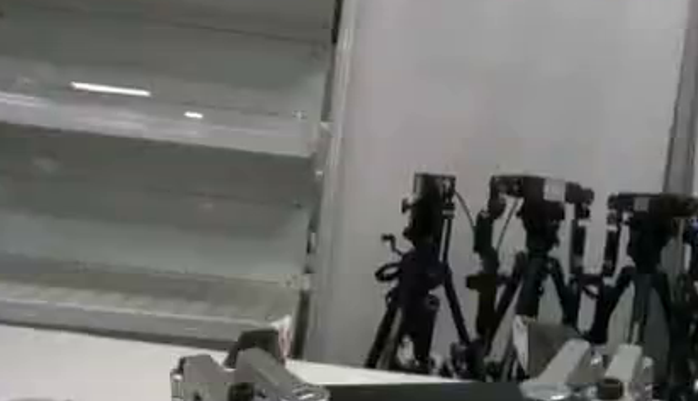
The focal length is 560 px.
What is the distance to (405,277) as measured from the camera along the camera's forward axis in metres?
1.183

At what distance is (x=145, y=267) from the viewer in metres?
1.466

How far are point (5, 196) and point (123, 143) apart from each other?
0.315 m

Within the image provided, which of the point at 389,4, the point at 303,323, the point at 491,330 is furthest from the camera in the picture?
the point at 389,4

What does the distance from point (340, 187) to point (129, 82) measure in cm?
61.5

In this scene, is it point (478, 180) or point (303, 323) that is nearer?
point (303, 323)

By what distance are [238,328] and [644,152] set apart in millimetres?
1371

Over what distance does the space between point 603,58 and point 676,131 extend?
1.088 ft

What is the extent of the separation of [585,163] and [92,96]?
4.644 feet

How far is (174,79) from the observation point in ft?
4.893

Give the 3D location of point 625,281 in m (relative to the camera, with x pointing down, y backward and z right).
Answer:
(0.194, -1.298, 0.667)

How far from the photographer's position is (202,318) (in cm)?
108.9

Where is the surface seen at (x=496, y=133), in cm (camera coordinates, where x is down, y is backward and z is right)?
(-20.4, -169.8, 45.3)

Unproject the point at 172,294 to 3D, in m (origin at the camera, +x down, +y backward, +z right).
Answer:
(0.207, -1.259, -0.384)

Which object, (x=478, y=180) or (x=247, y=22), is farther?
(x=478, y=180)

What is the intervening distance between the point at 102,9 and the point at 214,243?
0.651 metres

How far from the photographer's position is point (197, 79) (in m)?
1.492

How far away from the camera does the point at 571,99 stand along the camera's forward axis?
1.712 m

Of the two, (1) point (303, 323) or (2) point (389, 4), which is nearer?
(1) point (303, 323)

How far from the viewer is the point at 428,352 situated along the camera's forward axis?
108.9cm

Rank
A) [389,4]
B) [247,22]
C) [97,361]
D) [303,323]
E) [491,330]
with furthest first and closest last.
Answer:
1. [389,4]
2. [247,22]
3. [491,330]
4. [303,323]
5. [97,361]

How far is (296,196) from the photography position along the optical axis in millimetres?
1466

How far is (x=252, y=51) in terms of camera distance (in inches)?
58.77
